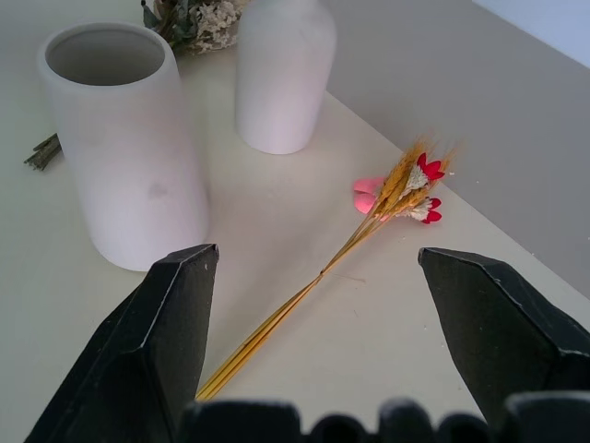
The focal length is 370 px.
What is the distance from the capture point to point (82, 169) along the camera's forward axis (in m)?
0.182

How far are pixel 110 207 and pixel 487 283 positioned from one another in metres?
0.189

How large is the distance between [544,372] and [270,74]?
0.255 m

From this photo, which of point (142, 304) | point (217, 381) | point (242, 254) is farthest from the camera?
point (242, 254)

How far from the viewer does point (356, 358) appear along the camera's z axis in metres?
0.236

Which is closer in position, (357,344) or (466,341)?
(466,341)

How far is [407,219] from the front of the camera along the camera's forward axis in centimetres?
31.2

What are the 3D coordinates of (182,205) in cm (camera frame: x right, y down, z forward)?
(-6.3, -0.9, 21.4)

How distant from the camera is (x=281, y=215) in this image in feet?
0.960

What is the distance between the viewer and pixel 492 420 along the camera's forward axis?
0.071 meters

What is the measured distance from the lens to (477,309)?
0.251 ft

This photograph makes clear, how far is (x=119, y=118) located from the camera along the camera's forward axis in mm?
157

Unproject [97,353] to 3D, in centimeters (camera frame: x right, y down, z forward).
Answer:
(-3.2, 2.2, 5.9)

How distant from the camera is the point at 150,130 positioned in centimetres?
16.8

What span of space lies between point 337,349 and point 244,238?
0.103 metres

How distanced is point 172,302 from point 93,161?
0.137 m

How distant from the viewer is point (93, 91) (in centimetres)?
14.9

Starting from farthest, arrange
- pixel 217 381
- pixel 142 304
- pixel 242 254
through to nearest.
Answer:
pixel 242 254 → pixel 217 381 → pixel 142 304

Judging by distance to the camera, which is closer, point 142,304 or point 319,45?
point 142,304

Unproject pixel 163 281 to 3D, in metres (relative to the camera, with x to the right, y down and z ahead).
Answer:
(-0.025, 0.012, 0.072)

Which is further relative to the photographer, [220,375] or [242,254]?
[242,254]

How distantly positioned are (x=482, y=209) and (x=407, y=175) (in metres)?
0.100

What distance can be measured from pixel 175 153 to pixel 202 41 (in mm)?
233
